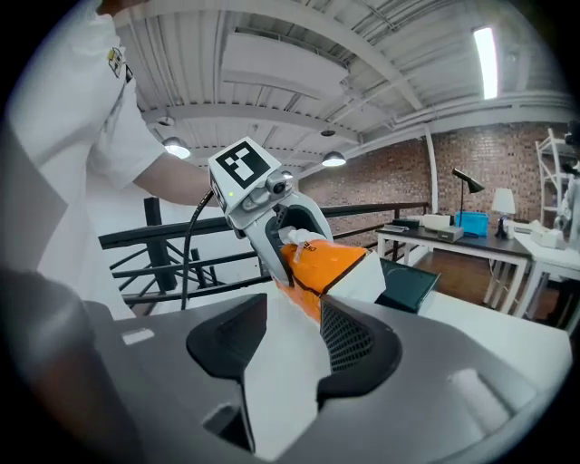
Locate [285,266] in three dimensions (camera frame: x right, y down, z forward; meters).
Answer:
(-0.007, 0.042, 0.151)

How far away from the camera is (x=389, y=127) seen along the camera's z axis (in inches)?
86.30

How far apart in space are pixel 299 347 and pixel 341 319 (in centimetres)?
18.9

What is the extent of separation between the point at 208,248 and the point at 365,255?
4350 millimetres

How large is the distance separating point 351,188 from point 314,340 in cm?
425.0

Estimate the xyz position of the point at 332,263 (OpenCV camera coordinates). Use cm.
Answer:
(3.6, 2.9, 11.6)

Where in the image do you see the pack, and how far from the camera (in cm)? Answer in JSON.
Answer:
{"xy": [326, 267], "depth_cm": 11.5}

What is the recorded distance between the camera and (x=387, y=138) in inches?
96.96

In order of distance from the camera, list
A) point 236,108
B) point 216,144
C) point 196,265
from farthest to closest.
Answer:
point 216,144
point 236,108
point 196,265

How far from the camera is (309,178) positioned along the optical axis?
17.443 ft

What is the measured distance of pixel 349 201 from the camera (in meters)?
3.91

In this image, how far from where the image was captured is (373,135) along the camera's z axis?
268.3 cm

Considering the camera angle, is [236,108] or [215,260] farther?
[236,108]

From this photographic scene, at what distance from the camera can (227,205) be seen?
13.9 cm

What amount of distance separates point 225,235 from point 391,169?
478.5cm

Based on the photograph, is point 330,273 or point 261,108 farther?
point 261,108

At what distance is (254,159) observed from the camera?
15.0 cm

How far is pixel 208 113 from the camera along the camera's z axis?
1654 millimetres
